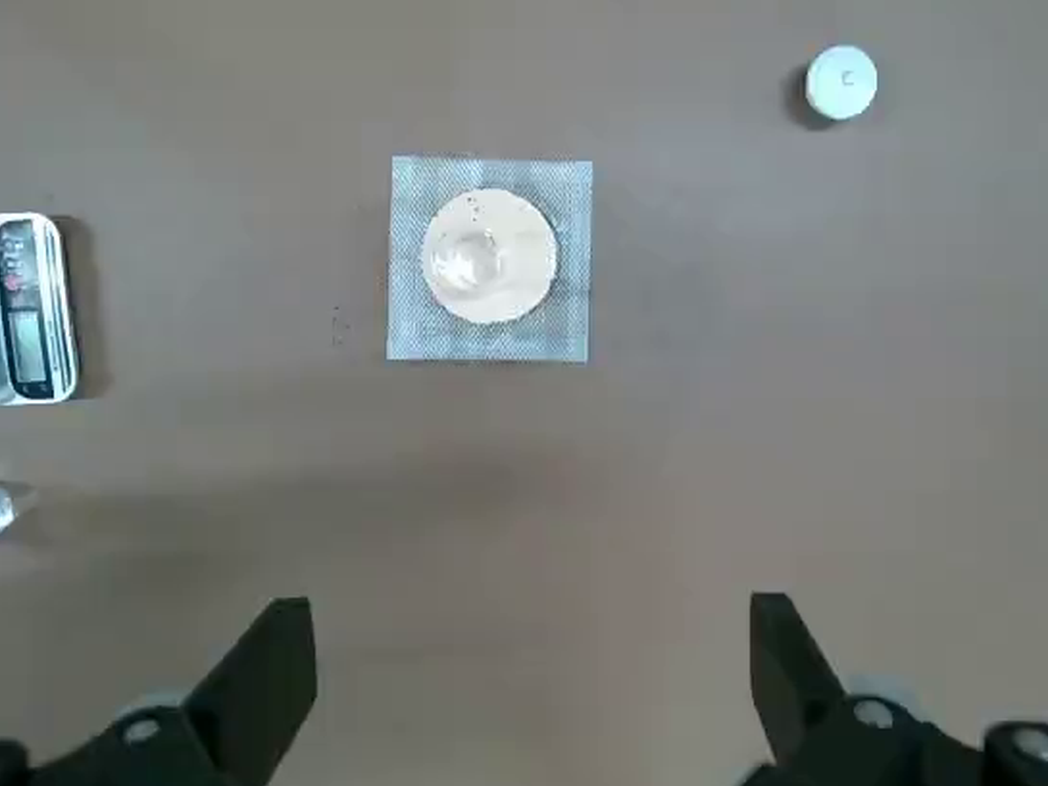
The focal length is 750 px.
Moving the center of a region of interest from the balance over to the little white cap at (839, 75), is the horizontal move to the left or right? right
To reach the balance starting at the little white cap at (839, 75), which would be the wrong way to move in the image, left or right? right
